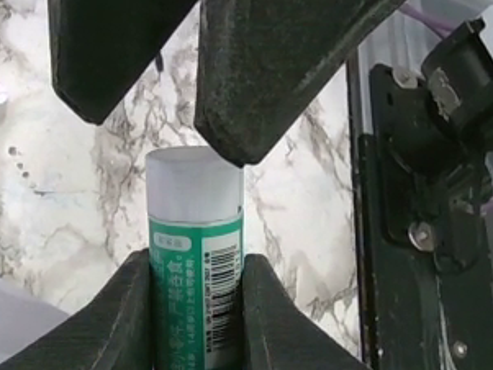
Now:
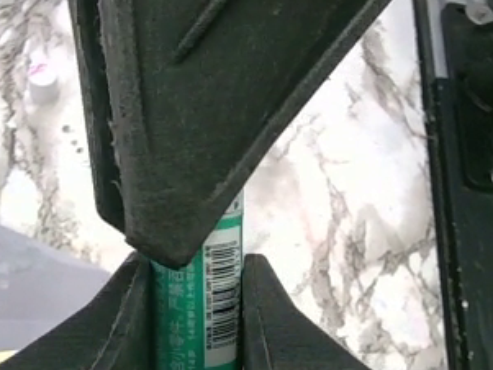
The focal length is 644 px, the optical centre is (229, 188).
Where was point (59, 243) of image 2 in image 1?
[1, 271]
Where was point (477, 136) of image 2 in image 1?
[397, 194]
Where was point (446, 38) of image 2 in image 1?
[373, 97]
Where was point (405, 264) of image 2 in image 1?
[330, 311]
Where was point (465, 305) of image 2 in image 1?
[381, 352]
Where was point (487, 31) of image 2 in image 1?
[415, 97]
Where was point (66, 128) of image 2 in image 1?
[12, 150]
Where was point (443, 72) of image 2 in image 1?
[369, 129]
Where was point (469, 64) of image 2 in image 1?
[394, 125]
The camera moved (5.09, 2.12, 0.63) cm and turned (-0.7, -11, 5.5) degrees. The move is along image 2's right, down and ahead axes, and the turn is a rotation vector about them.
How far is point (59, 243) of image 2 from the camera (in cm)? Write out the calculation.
Match in image 1: (1, 271)
Lens distortion: small
With the camera's turn undone = (1, 271) rotated by (0.7, 11, -5.5) degrees = (141, 274)
Disparity in x = 141 − 59 = 82 px
Pixels from centre = 141 − 229 = -88 px
Depth = (focal length × move right − pixels from centre × move ahead) / disparity = (644 × 5.09 − (-88) × 0.63) / 82 = (3277.96 − (-55.44)) / 82 = 3333.4 / 82 = 40.7 cm
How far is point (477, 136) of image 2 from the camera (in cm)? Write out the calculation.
Match in image 1: (397, 194)
Lens distortion: small
With the camera's turn undone = (397, 194) rotated by (0.7, 11, -5.5) degrees = (537, 163)
Disparity in x = 537 − 477 = 60 px
Pixels from centre = 537 − 229 = 308 px
Depth = (focal length × move right − pixels from centre × move ahead) / disparity = (644 × 5.09 − 308 × 0.63) / 60 = (3277.96 − 194.04) / 60 = 3083.92 / 60 = 51.4 cm
